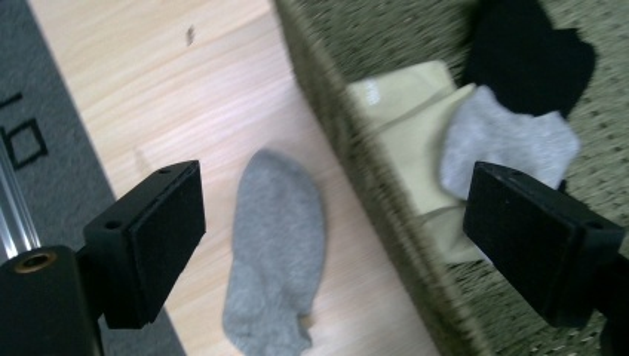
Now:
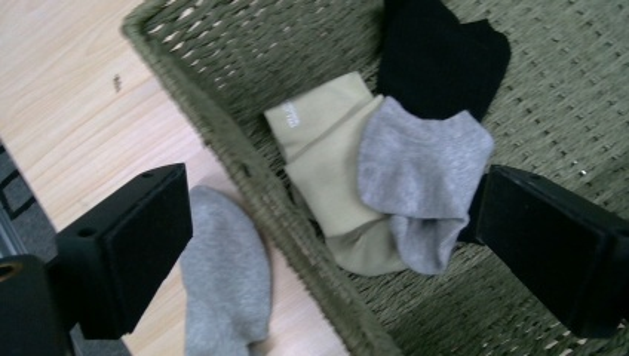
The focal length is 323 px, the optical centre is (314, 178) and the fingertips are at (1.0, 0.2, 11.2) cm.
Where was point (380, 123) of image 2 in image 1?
[469, 111]
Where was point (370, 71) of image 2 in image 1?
[452, 62]
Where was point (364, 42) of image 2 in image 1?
[448, 33]
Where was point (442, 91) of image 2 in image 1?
[529, 90]
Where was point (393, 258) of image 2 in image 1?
[456, 249]
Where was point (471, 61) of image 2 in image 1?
[560, 66]
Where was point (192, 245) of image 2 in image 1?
[249, 209]
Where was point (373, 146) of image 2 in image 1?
[459, 132]
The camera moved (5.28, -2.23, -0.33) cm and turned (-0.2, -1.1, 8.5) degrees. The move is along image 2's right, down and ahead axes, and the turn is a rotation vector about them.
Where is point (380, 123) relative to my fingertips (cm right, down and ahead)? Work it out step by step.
Match in image 1: (469, 111)
Lens distortion: small
Without the rotation = (469, 111) rotated by (0.2, 1.1, -8.5) degrees = (465, 86)
Parallax in x = 465 - 380 = 85 px
Pixels from centre = 465 - 314 = 151 px
Depth = (focal length × move right - pixels from centre × move ahead) / parallax = (323 × 5.28 - 151 × (-0.33)) / 85 = (1705.44 - (-49.83)) / 85 = 1755.27 / 85 = 20.7 cm
Right of the camera = (x - centre x) × depth / focal length = (380 - 314) × 20.7 / 323 = 4.2 cm
Down from the camera = (y - centre y) × depth / focal length = (123 - 178) × 20.7 / 323 = -3.5 cm
Offset = (right, down, depth) - fingertips = (4.2, -3.5, 20.7) - (1.0, 0.2, 11.2) = (3.2, -3.7, 9.5) cm
Between the fingers? no
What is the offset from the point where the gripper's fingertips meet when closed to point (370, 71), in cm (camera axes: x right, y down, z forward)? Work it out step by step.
Match in image 1: (452, 62)
Lens distortion: small
Without the rotation = (452, 62) rotated by (0.2, 1.1, -8.5) degrees = (441, 40)
Parallax in x = 441 - 370 = 71 px
Pixels from centre = 441 - 314 = 127 px
Depth = (focal length × move right - pixels from centre × move ahead) / parallax = (323 × 5.28 - 127 × (-0.33)) / 71 = (1705.44 - (-41.91)) / 71 = 1747.35 / 71 = 24.6 cm
Right of the camera = (x - centre x) × depth / focal length = (370 - 314) × 24.6 / 323 = 4.3 cm
Down from the camera = (y - centre y) × depth / focal length = (71 - 178) × 24.6 / 323 = -8.1 cm
Offset = (right, down, depth) - fingertips = (4.3, -8.1, 24.6) - (1.0, 0.2, 11.2) = (3.3, -8.3, 13.4) cm
Between the fingers? no
